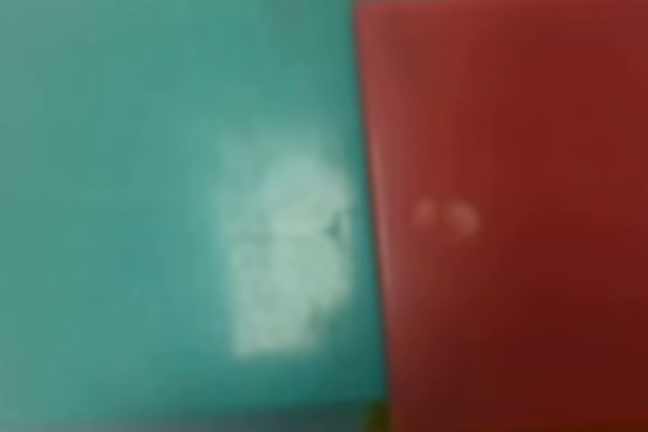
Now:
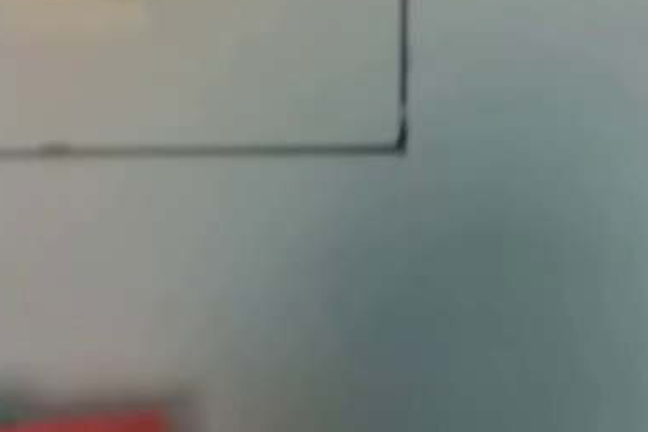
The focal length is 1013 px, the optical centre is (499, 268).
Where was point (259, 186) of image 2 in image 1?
out of view
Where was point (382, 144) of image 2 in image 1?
out of view
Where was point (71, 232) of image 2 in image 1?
out of view
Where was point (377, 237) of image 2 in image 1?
out of view
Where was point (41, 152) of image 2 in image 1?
out of view
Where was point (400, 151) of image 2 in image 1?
out of view
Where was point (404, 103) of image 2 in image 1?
out of view
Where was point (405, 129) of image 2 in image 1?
out of view
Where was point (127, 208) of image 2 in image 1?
out of view
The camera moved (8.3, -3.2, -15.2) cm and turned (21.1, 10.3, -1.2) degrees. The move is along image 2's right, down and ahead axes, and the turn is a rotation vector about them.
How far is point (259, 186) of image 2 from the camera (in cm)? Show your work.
Same point in image 1: out of view, so can't triangulate
Estimated depth ≈ 26.1 cm
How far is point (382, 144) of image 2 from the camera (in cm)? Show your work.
Same point in image 1: out of view, so can't triangulate
Estimated depth ≈ 26.9 cm
